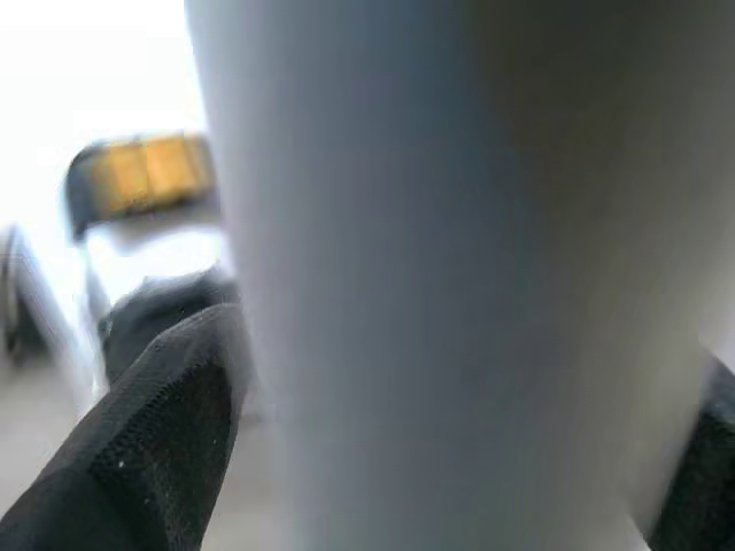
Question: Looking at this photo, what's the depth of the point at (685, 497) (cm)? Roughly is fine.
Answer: Estimated at 6 cm.

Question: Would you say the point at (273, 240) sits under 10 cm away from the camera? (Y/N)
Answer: Y

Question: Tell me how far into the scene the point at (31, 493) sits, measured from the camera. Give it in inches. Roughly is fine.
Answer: Approximately 2 in.

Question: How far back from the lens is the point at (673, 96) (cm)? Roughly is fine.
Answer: 4 cm, roughly.

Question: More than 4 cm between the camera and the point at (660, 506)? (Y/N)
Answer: Y

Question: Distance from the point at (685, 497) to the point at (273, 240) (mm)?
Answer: Close to 65 mm.

